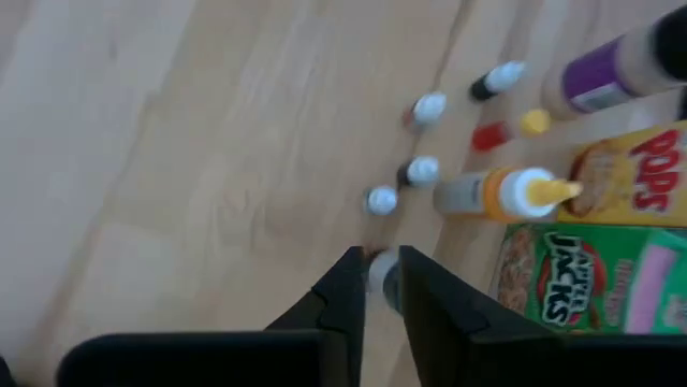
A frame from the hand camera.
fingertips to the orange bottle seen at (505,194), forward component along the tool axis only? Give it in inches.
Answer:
approx. 3.4 in
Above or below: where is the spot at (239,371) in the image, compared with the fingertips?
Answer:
below
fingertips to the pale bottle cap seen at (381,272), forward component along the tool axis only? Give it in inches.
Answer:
approx. 4.4 in
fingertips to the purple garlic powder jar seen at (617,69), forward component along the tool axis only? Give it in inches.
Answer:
approx. 6.0 in
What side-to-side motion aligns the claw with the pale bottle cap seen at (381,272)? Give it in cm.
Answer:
right: 1.4 cm
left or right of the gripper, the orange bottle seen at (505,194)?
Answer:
right
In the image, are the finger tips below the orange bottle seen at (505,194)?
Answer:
yes
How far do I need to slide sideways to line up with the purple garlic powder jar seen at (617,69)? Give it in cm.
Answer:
right: 17.3 cm
